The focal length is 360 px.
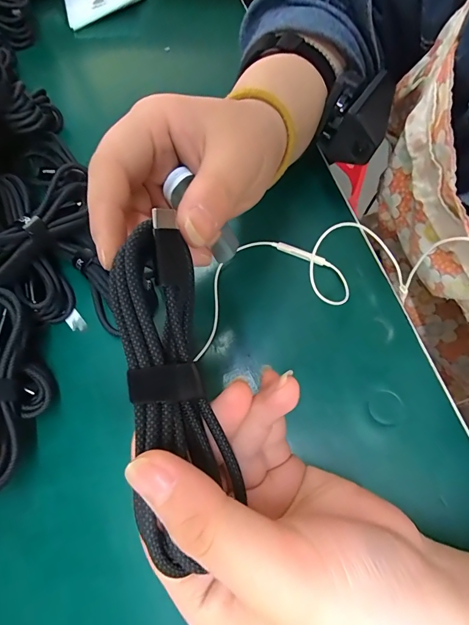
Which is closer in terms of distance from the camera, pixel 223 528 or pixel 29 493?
pixel 223 528

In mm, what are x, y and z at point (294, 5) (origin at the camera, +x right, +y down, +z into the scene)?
(40, -206, 244)

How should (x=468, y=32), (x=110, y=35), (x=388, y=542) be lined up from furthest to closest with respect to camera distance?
(x=110, y=35), (x=468, y=32), (x=388, y=542)

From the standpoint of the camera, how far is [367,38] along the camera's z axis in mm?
243

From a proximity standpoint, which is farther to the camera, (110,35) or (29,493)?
(110,35)

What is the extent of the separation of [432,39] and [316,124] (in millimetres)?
93

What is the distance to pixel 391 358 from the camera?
0.763 ft

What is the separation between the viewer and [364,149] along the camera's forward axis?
231 mm

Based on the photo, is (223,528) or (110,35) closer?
(223,528)

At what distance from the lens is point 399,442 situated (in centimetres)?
21.6

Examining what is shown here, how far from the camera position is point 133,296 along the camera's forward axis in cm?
11.6

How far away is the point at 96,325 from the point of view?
24.5 centimetres

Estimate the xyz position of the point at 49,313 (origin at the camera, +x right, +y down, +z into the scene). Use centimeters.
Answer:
(-12.5, 0.1, 23.8)

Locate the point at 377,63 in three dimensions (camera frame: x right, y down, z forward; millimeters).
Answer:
(99, -173, 254)

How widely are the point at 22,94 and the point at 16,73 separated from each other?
0.477 feet

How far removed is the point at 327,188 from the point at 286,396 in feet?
0.678

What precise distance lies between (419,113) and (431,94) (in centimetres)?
1.1

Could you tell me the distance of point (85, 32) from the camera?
366 millimetres

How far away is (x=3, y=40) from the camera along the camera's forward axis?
0.340 metres

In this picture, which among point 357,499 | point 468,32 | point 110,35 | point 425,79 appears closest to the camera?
point 357,499

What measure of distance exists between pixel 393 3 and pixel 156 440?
295 millimetres

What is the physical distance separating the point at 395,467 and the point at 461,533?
41 mm

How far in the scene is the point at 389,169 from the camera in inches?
9.72
